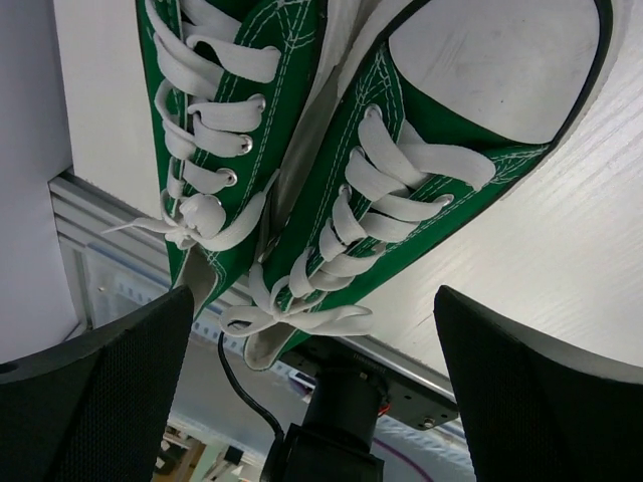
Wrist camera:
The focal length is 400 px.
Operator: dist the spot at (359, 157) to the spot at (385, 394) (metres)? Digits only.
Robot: 0.288
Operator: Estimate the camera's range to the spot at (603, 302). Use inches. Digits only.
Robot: 9.1
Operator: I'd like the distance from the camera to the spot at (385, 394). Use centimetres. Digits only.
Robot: 37.4
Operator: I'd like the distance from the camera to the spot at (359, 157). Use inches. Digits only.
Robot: 6.0
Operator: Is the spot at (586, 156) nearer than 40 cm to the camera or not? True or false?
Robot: true
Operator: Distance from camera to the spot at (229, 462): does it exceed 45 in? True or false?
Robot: false
